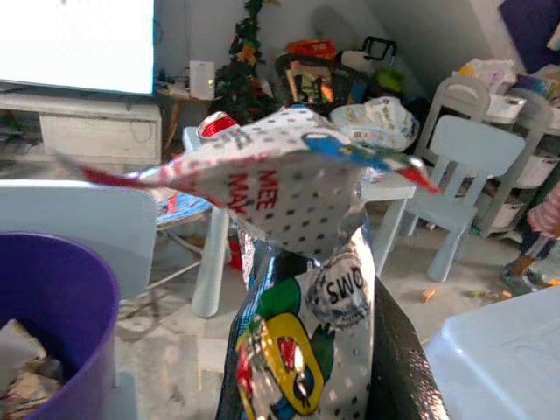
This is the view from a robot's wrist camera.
The surface at x=37, y=342 nearer to the lens than the surface at x=209, y=271?
Yep.
camera to the surface at x=309, y=209 distance pls
Give it in cm. Spell it out.
Seven centimetres.
Taking depth into account, what's the distance between the surface at x=224, y=225 and the surface at x=204, y=258 (cm)? Spell it out.
Fourteen centimetres.
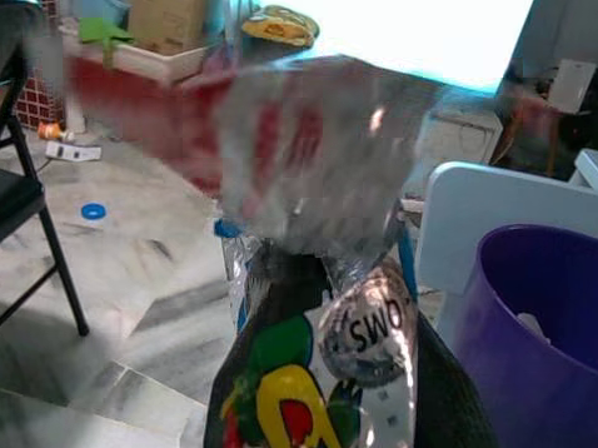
The surface at x=85, y=337 nearer to the lens than the shiny snack wrapper at x=328, y=381?
Nope.
camera to the surface at x=64, y=367 distance pls
Give it in cm. Spell it out.
One hundred eight centimetres.
Taking depth into account, what's the distance between the surface at x=403, y=319 and the shiny snack wrapper at x=328, y=381 (cm)? Spell it out.
One centimetre.
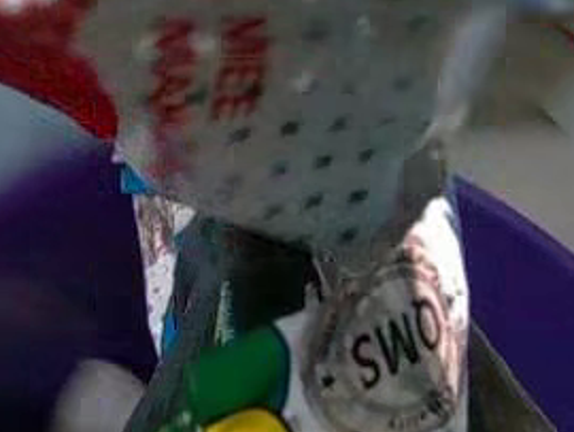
The surface at x=558, y=252 nearer to the lens than the surface at x=390, y=294?
Nope.
camera to the surface at x=368, y=94 distance pls
Give it in cm. Spell it out.
Seven centimetres.
Taking depth into account, what's the distance between the printed snack wrapper at x=383, y=360 and the surface at x=558, y=252 (cm)? Spell it out.
Twenty-eight centimetres.
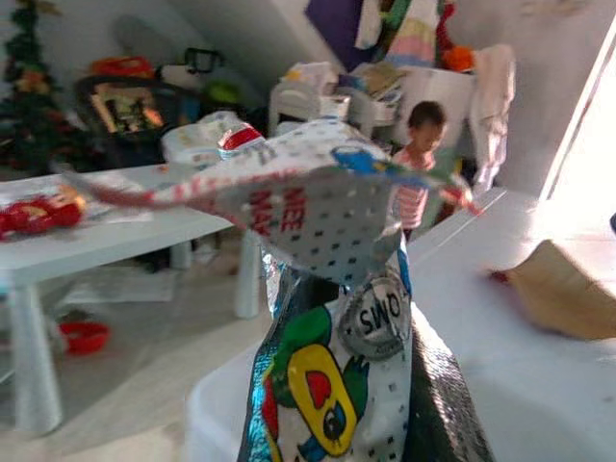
The surface at x=458, y=230 nearer to the lens than the surface at x=56, y=222?
Yep.
camera to the surface at x=81, y=222 distance pls
Give it in cm. Spell it out.
Ninety-nine centimetres.
Taking depth into account, what's the distance between the surface at x=458, y=230 and the surface at x=32, y=244 (cm)? Spell it out.
Ninety centimetres.
